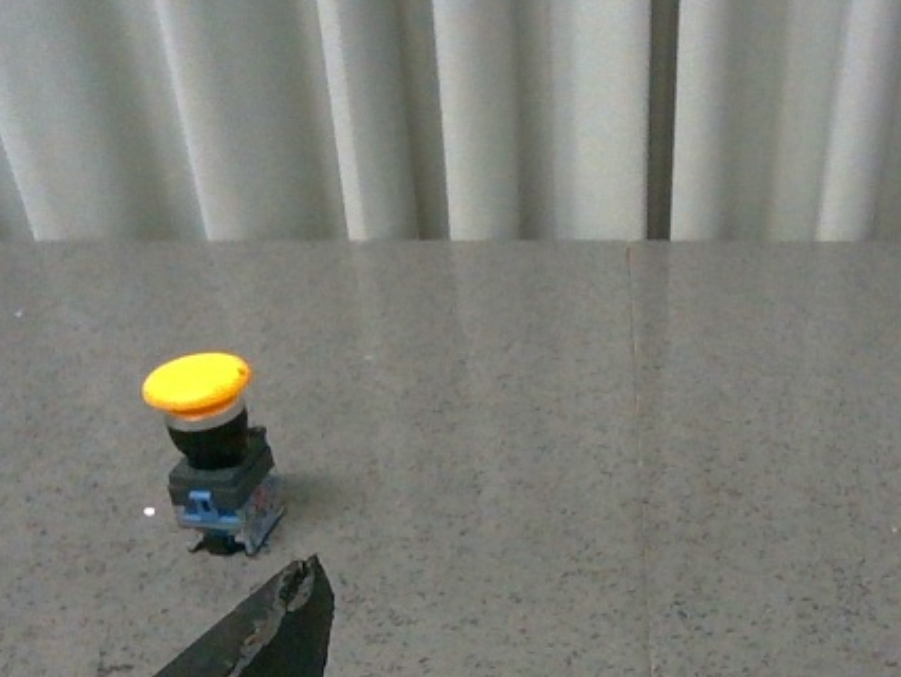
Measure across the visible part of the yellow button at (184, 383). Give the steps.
Real size ≈ 3.7 cm
Endpoints: (144, 383), (246, 383)
Size in the image = 246 - 144 = 102 px
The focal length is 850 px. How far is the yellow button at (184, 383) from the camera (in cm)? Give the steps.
Depth = focal length · real size / size in the image = 850 · 3.7 / 102 = 30.8 cm
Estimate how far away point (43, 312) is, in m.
0.553
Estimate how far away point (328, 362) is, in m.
0.490
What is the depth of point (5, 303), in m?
0.567
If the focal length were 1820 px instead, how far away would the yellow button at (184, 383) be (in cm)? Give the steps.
Depth = focal length · real size / size in the image = 1820 · 3.7 / 102 = 66.0 cm
